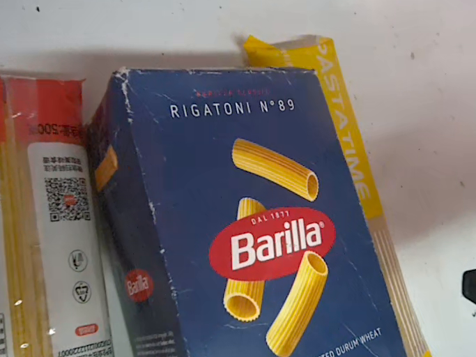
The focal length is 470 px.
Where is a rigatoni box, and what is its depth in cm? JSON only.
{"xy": [269, 349], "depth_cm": 23.9}
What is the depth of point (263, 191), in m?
0.268
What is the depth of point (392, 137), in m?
0.444
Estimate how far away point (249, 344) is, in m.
0.234
